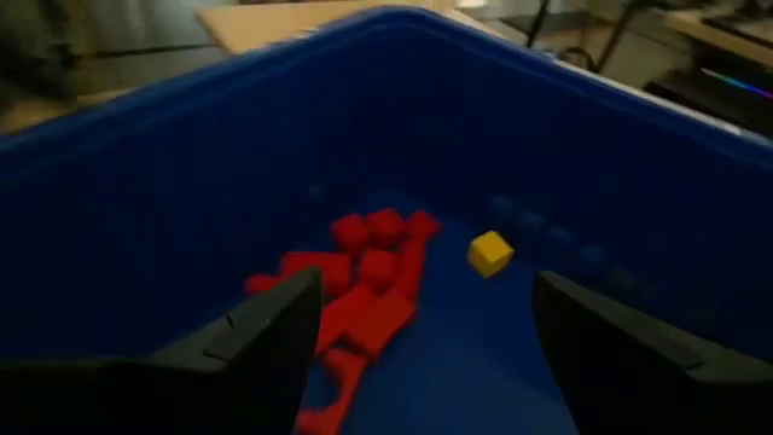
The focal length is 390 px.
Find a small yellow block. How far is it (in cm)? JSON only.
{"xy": [489, 254], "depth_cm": 39.0}
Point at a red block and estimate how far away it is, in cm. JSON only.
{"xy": [347, 228], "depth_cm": 39.6}
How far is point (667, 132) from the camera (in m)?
0.277
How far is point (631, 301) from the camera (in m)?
0.361
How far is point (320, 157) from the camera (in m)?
0.358
